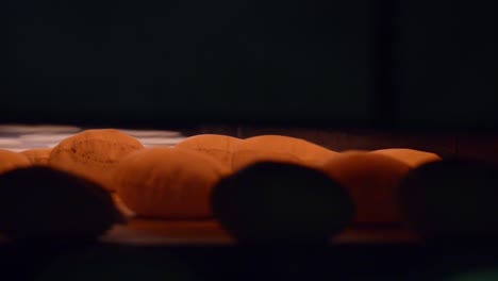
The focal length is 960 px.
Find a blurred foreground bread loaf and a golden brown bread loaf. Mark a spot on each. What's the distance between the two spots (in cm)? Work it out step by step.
Blurred foreground bread loaf: at (281, 204), depth: about 110.9 cm
Golden brown bread loaf: at (168, 182), depth: about 121.0 cm
Gap in the image plane: about 14.0 cm
Depth gap = 121.0 - 110.9 = 10.1 cm
Distance = sqrt(gap in the image plane^2 + depth gap^2) = sqrt(14.0^2 + 10.1^2) = 17.3 cm
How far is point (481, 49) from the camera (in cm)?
148.5
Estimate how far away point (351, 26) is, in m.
1.439
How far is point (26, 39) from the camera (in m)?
1.388
